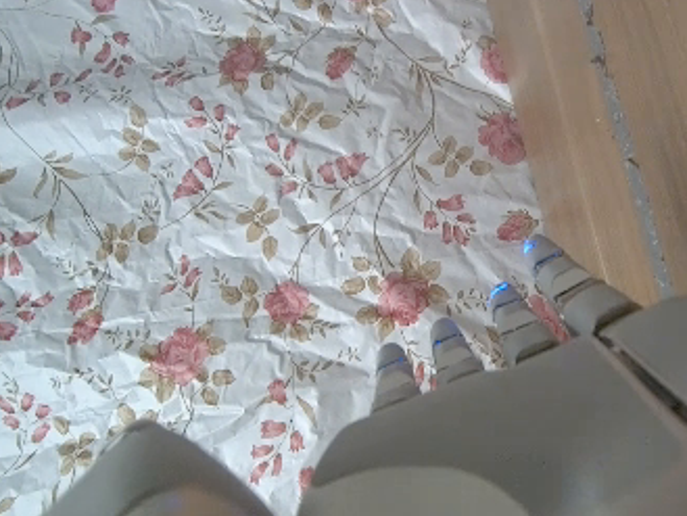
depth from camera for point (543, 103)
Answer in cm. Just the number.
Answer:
38.4
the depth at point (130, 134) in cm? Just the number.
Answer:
62.1
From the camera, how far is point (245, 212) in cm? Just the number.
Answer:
56.8
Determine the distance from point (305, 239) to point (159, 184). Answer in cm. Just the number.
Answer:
18.7
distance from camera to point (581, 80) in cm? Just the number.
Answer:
28.5
